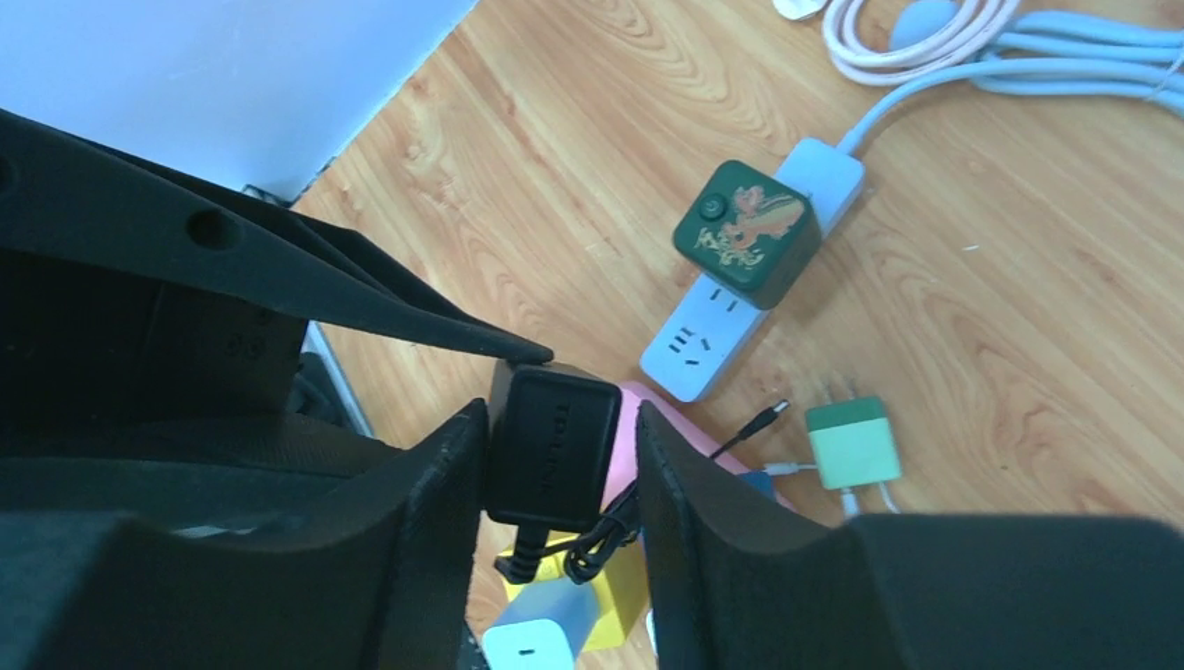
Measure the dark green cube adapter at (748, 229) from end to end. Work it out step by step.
Real size: about 6.9 cm
Endpoints: (700, 196), (803, 267)
Size in the image = sqrt((803 - 700)^2 + (267 - 196)^2) = 125 px
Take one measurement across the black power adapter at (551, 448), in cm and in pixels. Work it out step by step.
Real size: about 4.1 cm
Endpoints: (545, 548), (557, 364)
Size in the image = sqrt((557 - 545)^2 + (548 - 364)^2) = 184 px
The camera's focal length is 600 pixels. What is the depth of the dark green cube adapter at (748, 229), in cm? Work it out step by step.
Depth = focal length * real size / size in the image = 600 * 6.9 / 125 = 33.1 cm
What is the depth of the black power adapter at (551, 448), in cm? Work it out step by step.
Depth = focal length * real size / size in the image = 600 * 4.1 / 184 = 13.4 cm
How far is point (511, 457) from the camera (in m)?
0.13
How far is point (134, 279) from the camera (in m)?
0.13
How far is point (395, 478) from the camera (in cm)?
9.3
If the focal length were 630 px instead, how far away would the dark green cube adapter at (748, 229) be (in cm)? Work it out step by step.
Depth = focal length * real size / size in the image = 630 * 6.9 / 125 = 34.8 cm
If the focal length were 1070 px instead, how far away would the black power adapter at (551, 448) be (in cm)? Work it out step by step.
Depth = focal length * real size / size in the image = 1070 * 4.1 / 184 = 23.8 cm
